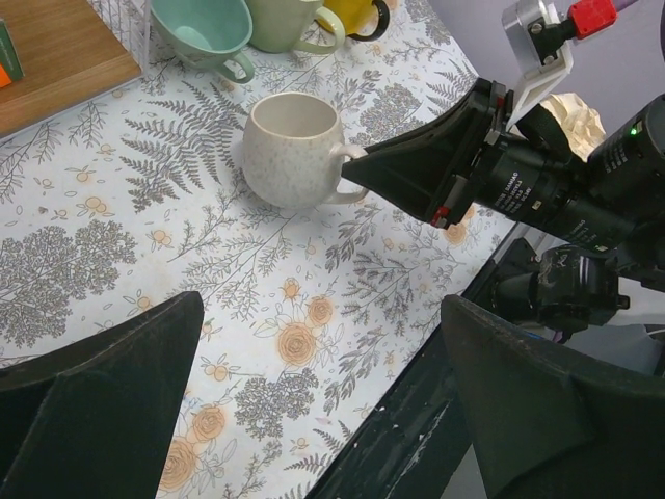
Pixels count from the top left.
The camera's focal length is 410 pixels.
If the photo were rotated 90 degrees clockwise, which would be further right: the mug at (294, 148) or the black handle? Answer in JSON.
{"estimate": "the black handle"}

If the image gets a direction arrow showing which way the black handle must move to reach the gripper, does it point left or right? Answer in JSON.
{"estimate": "left"}

